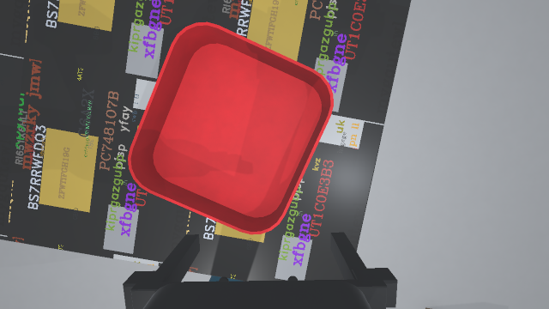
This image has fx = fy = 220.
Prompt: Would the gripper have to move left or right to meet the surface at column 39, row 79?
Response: Left, that's it.

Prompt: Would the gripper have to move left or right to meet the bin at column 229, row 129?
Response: Left, that's it.

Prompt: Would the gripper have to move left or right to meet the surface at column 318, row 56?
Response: Right, that's it.

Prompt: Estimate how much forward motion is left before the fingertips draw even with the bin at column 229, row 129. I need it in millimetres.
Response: Approx. 168 millimetres.

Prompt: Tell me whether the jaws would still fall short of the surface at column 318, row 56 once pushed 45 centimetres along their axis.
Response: nope

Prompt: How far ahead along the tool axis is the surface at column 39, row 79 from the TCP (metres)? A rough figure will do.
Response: The surface at column 39, row 79: 0.17 metres.

